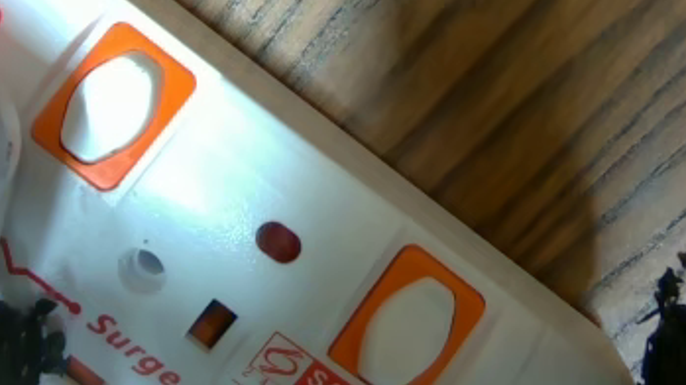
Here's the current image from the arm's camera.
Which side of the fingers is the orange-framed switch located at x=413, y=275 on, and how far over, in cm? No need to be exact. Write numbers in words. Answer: right one centimetre
